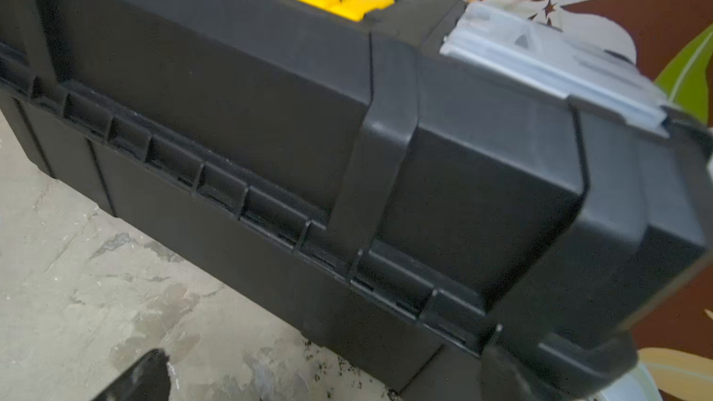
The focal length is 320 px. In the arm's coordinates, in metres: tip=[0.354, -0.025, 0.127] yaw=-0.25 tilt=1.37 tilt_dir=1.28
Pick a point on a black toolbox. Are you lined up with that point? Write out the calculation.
Black toolbox: pixel (264, 124)
Spot straight below the gripper: below the image
Error right in the image ≈ -0.031 m
Error up in the image ≈ 0.078 m
Image right, in the arm's axes = (cos(yaw), sin(yaw)) = (cos(-0.25), sin(-0.25)) = (0.969, -0.247)
Image up, in the arm's axes = (-sin(yaw), cos(yaw)) = (0.247, 0.969)
Move = error right * image right + error up * image up = -0.031 * (0.969, -0.247) + 0.078 * (0.247, 0.969) = (-0.011, 0.083) m
Goal = tip + move = (0.354, -0.025) + (-0.011, 0.083) = (0.343, 0.058) m
Distance to move = sqrt((-0.011)^2 + 0.083^2) = 0.084 m
Lined up (within 0.02 m)? 0.084 >= 0.02, so no
